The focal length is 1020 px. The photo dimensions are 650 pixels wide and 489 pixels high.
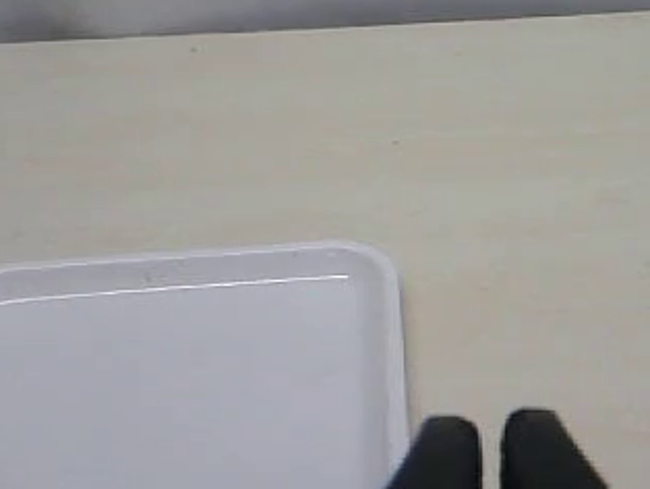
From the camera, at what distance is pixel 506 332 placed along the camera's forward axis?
0.418 metres

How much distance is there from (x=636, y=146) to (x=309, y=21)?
287 millimetres

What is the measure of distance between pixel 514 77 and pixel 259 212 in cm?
20.2

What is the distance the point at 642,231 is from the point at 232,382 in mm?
204

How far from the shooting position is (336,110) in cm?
60.7

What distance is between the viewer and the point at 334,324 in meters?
0.431

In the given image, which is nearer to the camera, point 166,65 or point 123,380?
point 123,380

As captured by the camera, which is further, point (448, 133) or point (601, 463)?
point (448, 133)

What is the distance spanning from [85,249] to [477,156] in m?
0.205

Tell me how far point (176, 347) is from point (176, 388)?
2.6 cm

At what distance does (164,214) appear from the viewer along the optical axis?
1.730 ft

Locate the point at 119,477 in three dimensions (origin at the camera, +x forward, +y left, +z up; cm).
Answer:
(37.5, 7.2, -8.3)

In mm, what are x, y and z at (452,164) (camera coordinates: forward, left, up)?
(540, -68, 43)

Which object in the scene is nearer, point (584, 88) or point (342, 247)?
point (342, 247)

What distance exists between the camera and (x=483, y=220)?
492 mm

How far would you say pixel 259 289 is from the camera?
0.458m

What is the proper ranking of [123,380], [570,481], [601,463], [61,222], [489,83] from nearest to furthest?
[570,481] < [601,463] < [123,380] < [61,222] < [489,83]

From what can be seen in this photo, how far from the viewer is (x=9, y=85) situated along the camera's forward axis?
0.679 meters

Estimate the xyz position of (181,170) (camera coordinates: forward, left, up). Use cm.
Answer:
(56.5, 7.7, 4.0)

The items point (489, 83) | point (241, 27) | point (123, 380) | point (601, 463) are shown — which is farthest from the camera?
point (241, 27)

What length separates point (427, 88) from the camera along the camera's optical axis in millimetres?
622

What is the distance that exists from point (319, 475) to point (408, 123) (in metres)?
0.274

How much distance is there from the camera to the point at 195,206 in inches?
20.94
